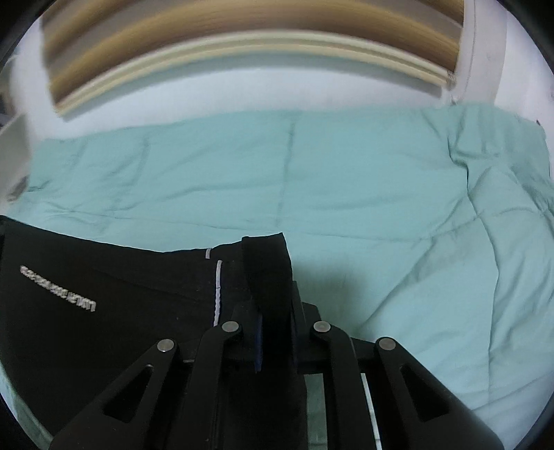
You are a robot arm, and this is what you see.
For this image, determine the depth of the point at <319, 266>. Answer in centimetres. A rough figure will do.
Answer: 29 centimetres.
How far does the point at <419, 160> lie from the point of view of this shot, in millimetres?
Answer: Somewhere near 344 millimetres.
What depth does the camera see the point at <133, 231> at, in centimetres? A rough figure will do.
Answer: 32 centimetres.
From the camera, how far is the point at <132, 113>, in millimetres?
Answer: The point at <132, 113> sits about 516 millimetres away.
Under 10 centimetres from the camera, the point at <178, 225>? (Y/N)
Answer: N
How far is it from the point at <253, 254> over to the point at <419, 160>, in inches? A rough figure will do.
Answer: Looks like 16 inches.
